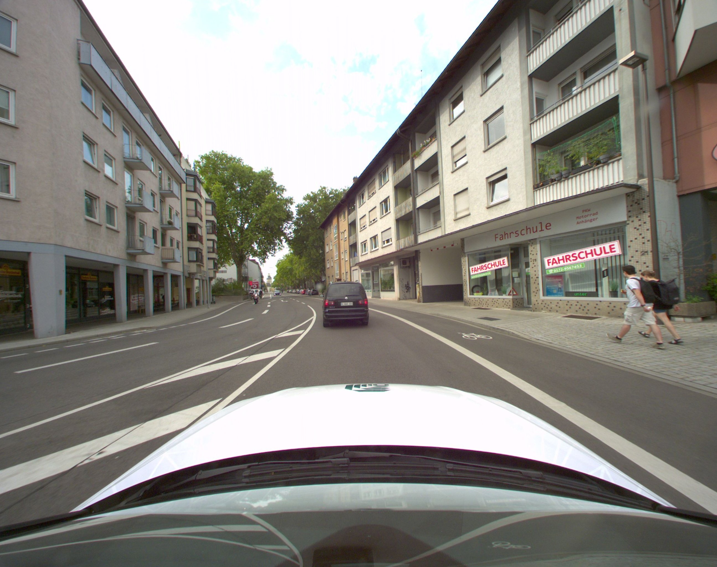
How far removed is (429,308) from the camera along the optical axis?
1581 cm

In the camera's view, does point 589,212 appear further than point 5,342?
No

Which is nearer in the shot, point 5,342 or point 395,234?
point 5,342

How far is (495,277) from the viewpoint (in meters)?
14.0

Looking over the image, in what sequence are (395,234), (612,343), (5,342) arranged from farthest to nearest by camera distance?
(395,234) > (5,342) > (612,343)

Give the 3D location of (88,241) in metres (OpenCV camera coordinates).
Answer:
(-13.39, -1.94, 13.04)

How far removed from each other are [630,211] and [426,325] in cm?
703

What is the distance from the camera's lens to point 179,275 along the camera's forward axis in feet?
85.8

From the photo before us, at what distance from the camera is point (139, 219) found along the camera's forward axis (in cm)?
1838

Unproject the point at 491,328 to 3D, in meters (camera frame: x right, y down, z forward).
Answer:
(4.26, 1.52, 8.97)

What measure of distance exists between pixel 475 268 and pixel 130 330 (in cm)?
1735

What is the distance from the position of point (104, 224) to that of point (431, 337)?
17827mm

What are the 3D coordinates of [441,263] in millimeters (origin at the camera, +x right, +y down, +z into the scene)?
(5749, -1371, 19771)

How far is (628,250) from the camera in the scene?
8.07 m

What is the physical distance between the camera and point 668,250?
24.4 ft

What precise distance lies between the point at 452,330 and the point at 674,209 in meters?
7.39

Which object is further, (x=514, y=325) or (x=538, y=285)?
(x=538, y=285)

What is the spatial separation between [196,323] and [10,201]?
8.18 metres

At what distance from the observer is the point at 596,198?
860 cm

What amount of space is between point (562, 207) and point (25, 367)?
15960 millimetres

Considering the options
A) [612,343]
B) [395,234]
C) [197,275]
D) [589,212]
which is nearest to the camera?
[612,343]

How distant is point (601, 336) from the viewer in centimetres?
661

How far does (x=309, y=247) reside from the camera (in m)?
55.7
